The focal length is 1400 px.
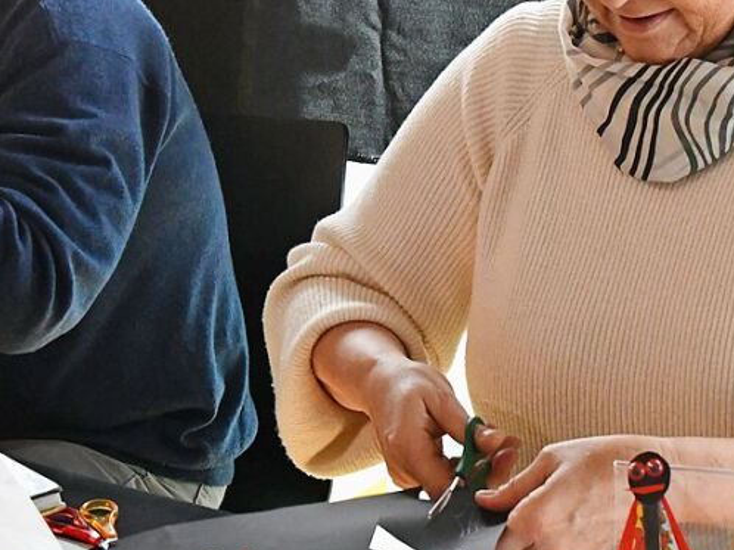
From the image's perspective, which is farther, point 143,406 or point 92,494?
point 143,406

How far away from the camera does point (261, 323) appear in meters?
1.78

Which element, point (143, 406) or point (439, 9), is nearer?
point (143, 406)

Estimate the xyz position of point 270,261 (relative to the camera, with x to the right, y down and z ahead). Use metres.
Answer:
(-0.12, -0.02, 1.77)

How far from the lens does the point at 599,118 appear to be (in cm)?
132

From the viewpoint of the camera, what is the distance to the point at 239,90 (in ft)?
7.54

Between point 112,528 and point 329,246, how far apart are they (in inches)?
16.6

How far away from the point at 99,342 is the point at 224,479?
248 mm

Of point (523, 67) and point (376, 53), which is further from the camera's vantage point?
point (376, 53)

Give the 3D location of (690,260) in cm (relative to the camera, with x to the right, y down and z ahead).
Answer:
(29, -1, 125)

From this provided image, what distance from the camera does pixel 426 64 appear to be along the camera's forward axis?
2130 mm

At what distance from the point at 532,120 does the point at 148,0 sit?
113 cm

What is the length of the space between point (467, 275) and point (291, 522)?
0.43 metres

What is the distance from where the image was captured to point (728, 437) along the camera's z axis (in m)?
1.23

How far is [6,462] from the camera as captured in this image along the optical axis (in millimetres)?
1143

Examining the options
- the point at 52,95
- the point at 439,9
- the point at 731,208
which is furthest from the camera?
the point at 439,9

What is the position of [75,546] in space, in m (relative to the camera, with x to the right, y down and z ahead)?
(-0.23, 0.21, 1.12)

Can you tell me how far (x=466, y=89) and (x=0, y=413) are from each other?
657 millimetres

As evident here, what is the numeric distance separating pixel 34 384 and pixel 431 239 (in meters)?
0.50

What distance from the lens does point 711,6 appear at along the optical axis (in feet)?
4.03

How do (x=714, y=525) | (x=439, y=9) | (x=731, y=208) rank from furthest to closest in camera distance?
(x=439, y=9) > (x=731, y=208) > (x=714, y=525)

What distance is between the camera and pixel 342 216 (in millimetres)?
1471

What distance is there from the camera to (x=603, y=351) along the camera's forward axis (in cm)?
128
